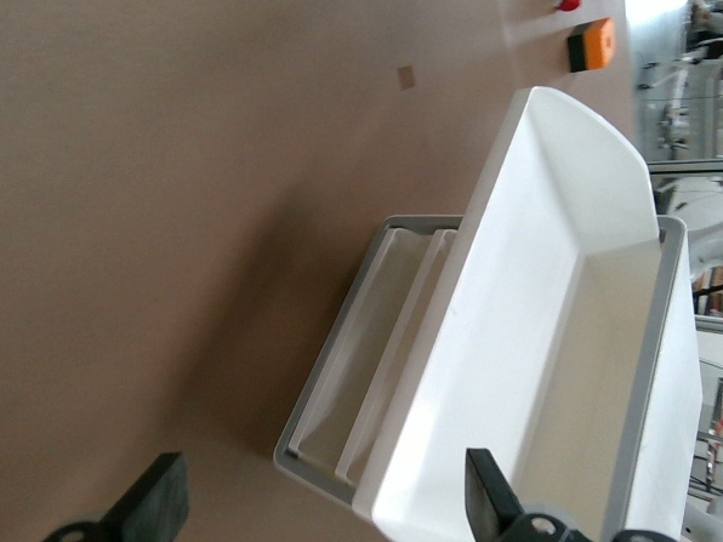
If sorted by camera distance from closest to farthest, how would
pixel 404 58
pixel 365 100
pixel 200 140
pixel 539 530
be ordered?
pixel 539 530
pixel 200 140
pixel 365 100
pixel 404 58

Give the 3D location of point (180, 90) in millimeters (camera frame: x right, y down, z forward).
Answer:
(-132, -131, 342)

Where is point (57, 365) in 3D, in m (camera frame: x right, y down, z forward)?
(-0.193, 0.060, 0.294)

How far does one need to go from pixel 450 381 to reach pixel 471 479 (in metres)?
0.111

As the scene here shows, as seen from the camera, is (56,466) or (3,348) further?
(56,466)

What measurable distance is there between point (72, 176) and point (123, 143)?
0.133 feet

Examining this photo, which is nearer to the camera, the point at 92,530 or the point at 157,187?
the point at 92,530

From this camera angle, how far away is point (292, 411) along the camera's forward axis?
44.9 cm

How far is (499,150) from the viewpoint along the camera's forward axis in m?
0.280

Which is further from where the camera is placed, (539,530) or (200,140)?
(200,140)

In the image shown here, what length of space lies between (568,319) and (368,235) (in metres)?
0.224

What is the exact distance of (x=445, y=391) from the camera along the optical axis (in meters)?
0.244

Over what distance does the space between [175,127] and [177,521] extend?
0.924 ft

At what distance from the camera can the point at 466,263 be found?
9.43 inches

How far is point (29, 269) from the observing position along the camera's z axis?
278 millimetres

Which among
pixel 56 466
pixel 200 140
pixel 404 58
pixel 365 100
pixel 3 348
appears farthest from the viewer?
pixel 404 58

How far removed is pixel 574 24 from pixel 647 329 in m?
0.882

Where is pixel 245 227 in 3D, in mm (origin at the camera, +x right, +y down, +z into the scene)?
(-97, -37, 395)

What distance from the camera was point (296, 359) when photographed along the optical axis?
1.477ft

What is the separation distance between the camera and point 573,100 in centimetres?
29.9

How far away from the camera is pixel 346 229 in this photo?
19.27 inches

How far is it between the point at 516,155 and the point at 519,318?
0.114m

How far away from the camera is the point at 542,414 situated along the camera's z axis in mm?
357
